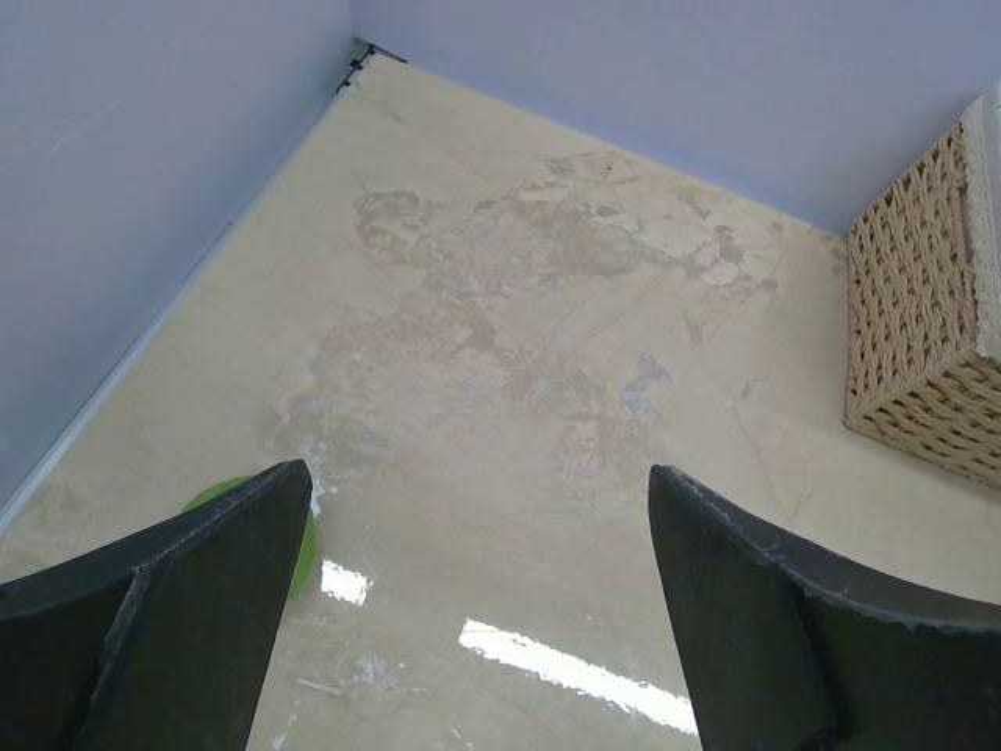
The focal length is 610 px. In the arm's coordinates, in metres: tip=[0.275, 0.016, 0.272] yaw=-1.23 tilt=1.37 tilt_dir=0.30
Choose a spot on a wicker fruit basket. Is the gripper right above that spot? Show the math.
Wicker fruit basket: pixel (923, 395)
Spot straight below the gripper: (414, 633)
Error right in the picture ≈ 0.356 m
Error up in the picture ≈ 0.159 m
Picture right, in the arm's axes = (cos(yaw), sin(yaw)) = (cos(-1.23), sin(-1.23)) = (0.334, -0.942)
Picture up, in the arm's axes = (-sin(yaw), cos(yaw)) = (0.942, 0.334)
Move = error right × picture right + error up × picture up = 0.356 × (0.334, -0.942) + 0.159 × (0.942, 0.334) = (0.269, -0.282) m
Target = tip + move = (0.275, 0.016) + (0.269, -0.282) = (0.544, -0.266) m
Length of the move = √(0.269² + (-0.282)²) = 0.390 m
Lined up (within 0.02 m)? 0.390 ≥ 0.02, so no
